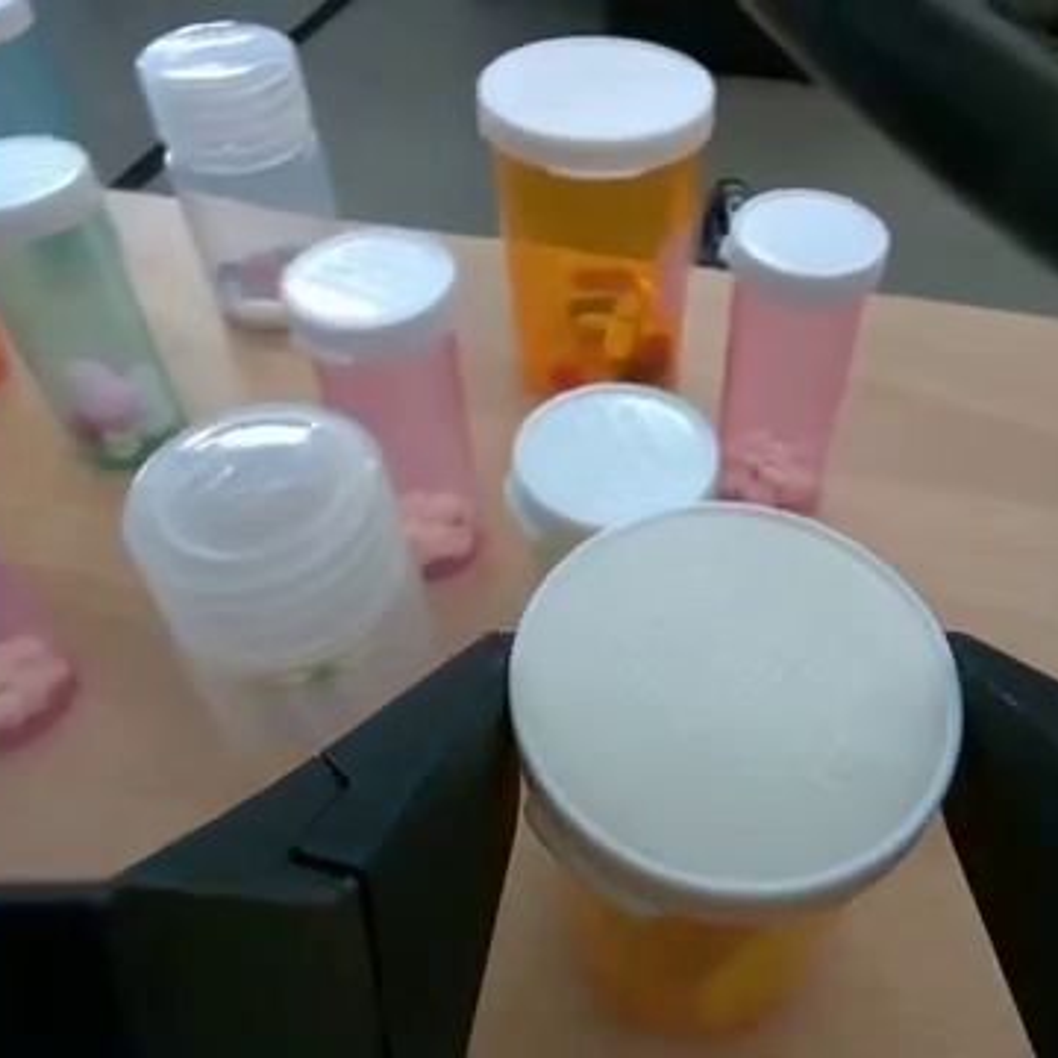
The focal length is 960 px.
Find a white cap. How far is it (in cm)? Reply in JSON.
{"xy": [595, 104], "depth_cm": 17.7}
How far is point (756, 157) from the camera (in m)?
2.117
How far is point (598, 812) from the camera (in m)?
0.082
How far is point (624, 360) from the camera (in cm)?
21.4
